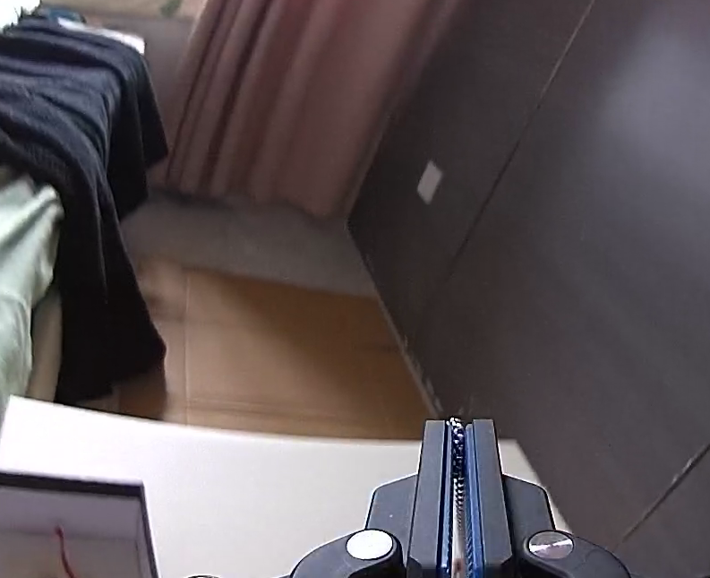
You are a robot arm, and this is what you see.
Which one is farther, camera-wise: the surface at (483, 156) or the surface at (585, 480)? the surface at (483, 156)
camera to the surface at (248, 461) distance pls 0.38 metres
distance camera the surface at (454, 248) 1.27 metres
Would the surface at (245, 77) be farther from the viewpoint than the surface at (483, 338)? yes
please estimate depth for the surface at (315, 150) 1.65 metres
